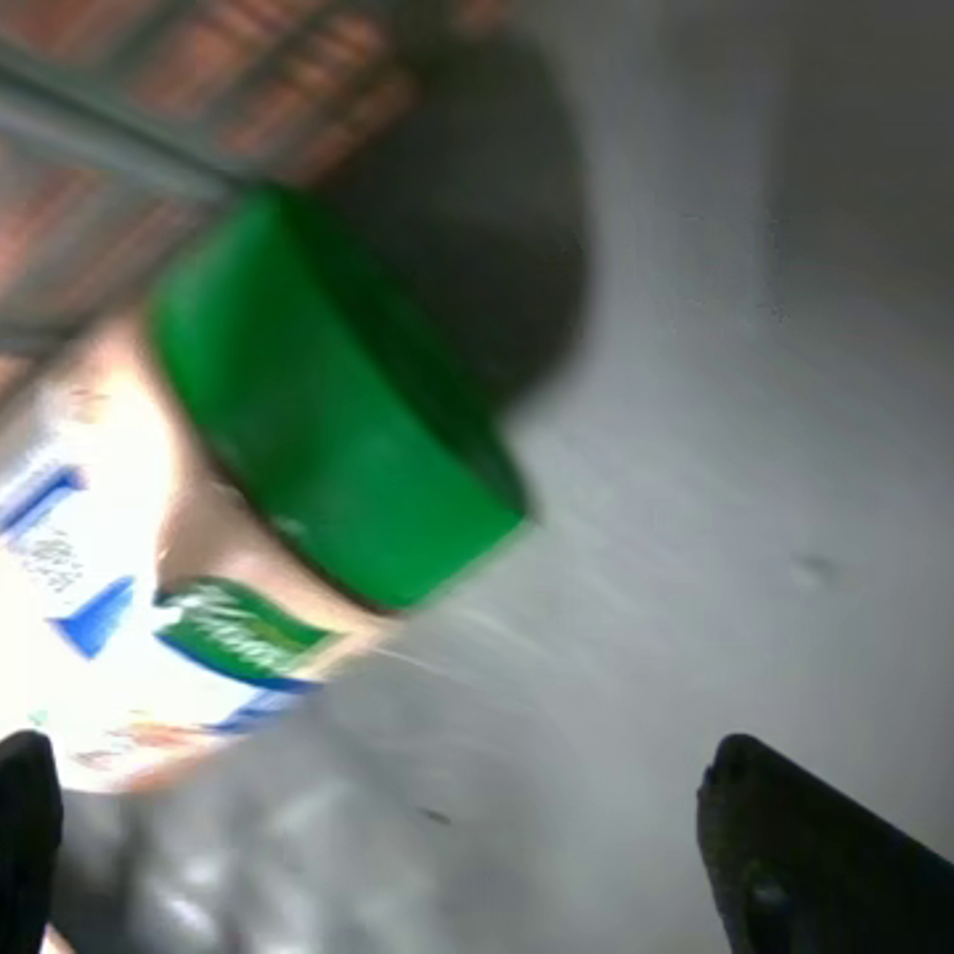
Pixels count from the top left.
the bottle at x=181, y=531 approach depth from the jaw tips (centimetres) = 2.6
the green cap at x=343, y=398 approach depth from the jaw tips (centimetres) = 3.0
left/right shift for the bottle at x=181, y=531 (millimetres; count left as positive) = +24
